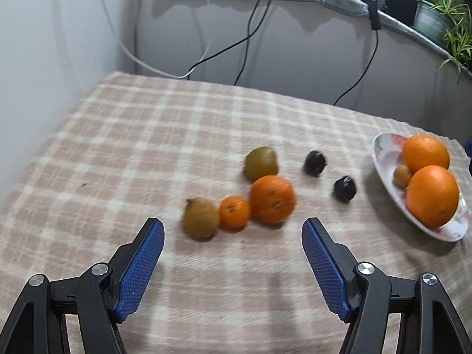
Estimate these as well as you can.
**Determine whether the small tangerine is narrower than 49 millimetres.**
Yes

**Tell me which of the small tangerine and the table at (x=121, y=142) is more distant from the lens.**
The table is further away.

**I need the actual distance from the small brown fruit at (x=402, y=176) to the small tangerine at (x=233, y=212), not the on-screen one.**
Estimated: 214 millimetres.

